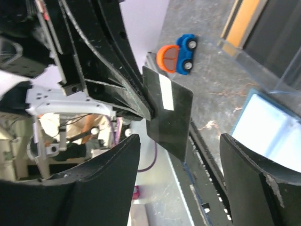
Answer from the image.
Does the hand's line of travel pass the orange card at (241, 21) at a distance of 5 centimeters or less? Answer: No.
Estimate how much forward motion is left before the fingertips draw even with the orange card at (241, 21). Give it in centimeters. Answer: About 24 centimeters.
